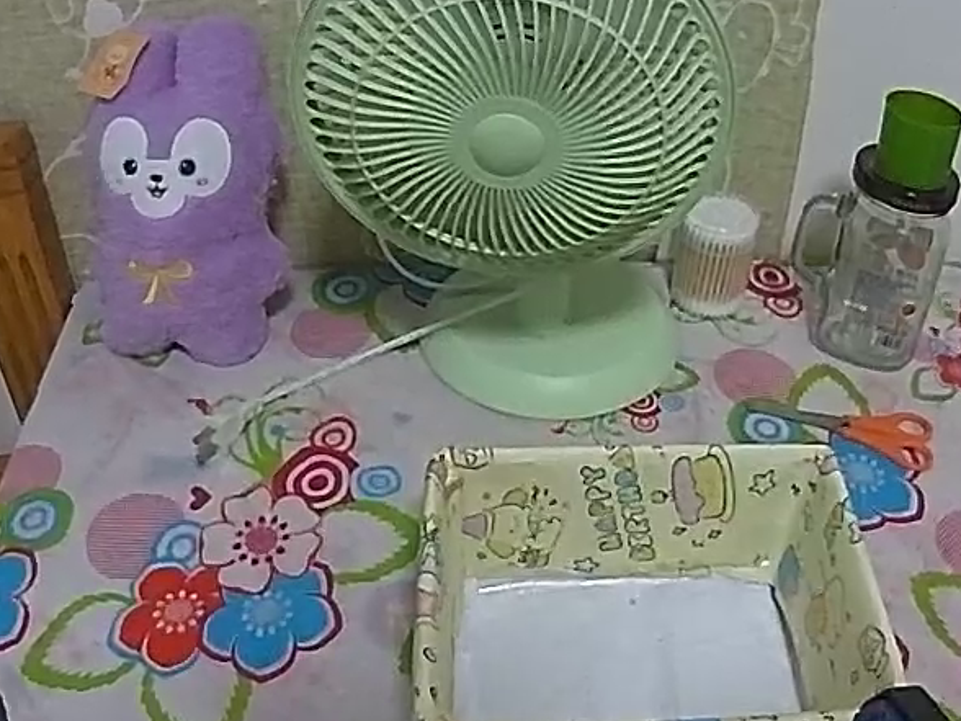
If paint floods the photo upward from the bottom, does the green desk fan stay clear of it longer than the purple plush rabbit?
yes
Would moving the gripper rightward in the image take it from the green desk fan toward the purple plush rabbit?
no
If you average the pixel positions of the green desk fan and the purple plush rabbit, is the result to the right or left of the purple plush rabbit?
right
